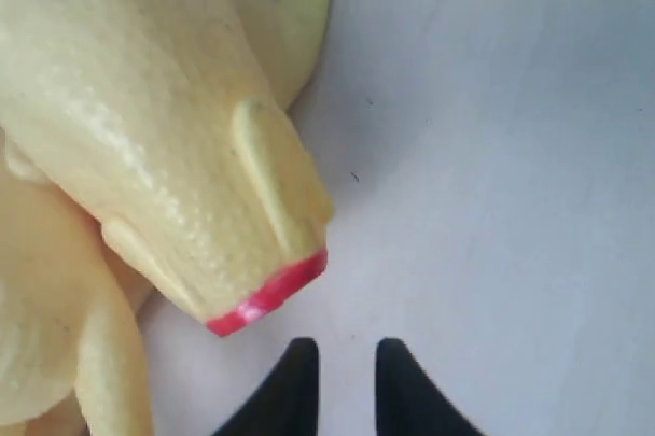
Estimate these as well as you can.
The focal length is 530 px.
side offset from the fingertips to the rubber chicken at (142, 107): 5.8 centimeters to the left.
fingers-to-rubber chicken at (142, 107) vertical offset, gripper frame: 5.3 centimeters up.
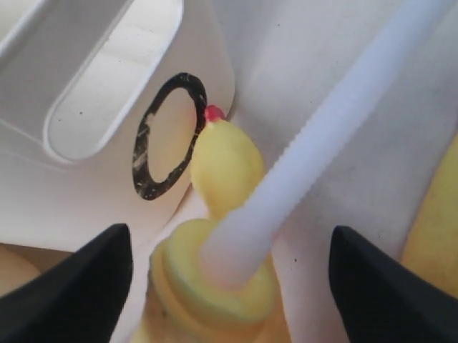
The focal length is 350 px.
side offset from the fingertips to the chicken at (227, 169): 0.2 centimeters to the left.
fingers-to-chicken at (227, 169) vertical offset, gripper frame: 0.7 centimeters up.
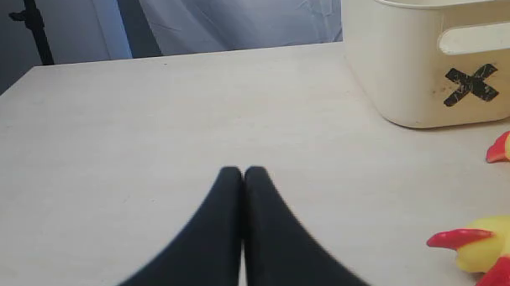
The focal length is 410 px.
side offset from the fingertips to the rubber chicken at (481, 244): 15.1 centimeters to the right.
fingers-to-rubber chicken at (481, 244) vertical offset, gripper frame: 11.6 centimeters down.
